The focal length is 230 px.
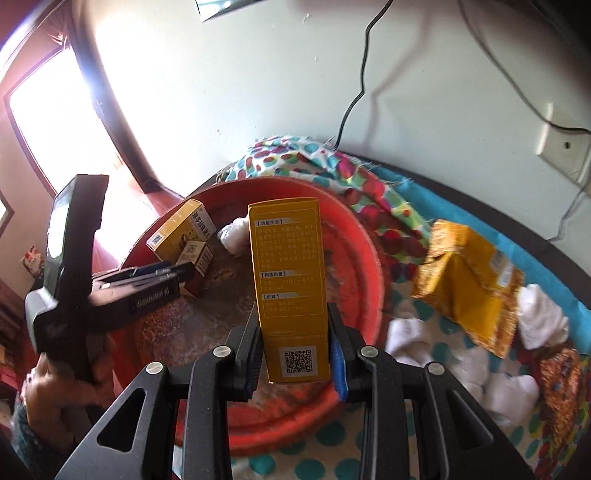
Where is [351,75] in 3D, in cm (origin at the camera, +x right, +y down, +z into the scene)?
(8.8, -27.3, 26.7)

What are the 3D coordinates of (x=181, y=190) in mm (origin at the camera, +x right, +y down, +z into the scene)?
(-700, -378, 1255)

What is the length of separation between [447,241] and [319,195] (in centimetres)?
15.5

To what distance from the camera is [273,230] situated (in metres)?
0.094

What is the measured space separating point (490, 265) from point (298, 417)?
0.765ft

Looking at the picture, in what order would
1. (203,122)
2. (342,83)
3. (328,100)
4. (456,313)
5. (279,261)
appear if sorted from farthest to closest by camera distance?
(203,122), (328,100), (342,83), (456,313), (279,261)

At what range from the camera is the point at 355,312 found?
20.5cm

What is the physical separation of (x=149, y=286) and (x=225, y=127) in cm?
57.9

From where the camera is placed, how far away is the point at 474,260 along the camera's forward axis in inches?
6.57

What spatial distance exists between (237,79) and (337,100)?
25.6cm

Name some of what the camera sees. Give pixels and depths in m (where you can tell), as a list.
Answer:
- tall yellow box (290, 281): 0.094 m
- wall socket (565, 148)
- yellow snack packet (469, 281): 0.165 m
- tray (355, 236): 0.234 m

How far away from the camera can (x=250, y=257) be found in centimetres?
26.6

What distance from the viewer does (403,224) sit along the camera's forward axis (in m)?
0.252

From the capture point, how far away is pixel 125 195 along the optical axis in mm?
1900

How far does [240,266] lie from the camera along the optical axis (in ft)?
0.856

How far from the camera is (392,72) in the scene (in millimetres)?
225

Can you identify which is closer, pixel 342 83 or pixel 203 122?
pixel 342 83

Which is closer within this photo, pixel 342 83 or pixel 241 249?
pixel 241 249
